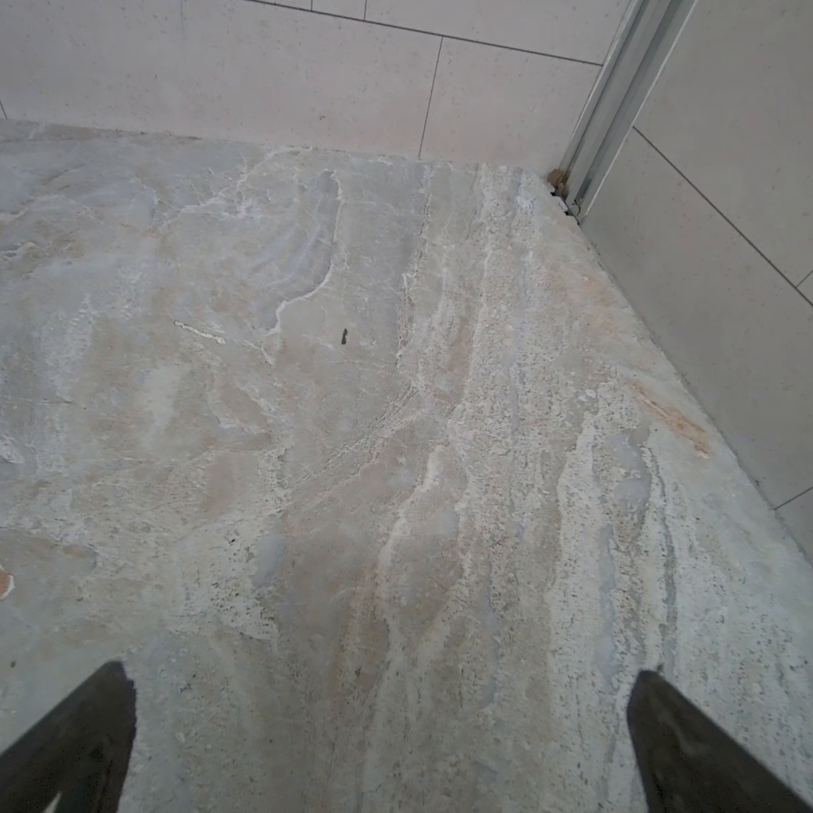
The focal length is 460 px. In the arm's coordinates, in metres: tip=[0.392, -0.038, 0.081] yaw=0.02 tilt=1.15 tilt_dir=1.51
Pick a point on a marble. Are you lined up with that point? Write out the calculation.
Marble: pixel (383, 537)
Going straight down, the gripper lands at: (358, 737)
Gap right in the image ≈ 0.007 m
Gap up in the image ≈ 0.064 m
Image right, in the arm's axes = (cos(yaw), sin(yaw)) = (cos(0.02), sin(0.02)) = (1.000, 0.020)
Image up, in the arm's axes = (-sin(yaw), cos(yaw)) = (-0.020, 1.000)
Move = gap right · image right + gap up · image up = 0.007 · (1.000, 0.020) + 0.064 · (-0.020, 1.000) = (0.006, 0.064) m
Target = tip + move = (0.392, -0.038) + (0.006, 0.064) = (0.398, 0.026) m
Distance to move = √(0.006² + 0.064²) = 0.064 m
Lined up (within 0.02 m)? 0.064 ≥ 0.02, so no
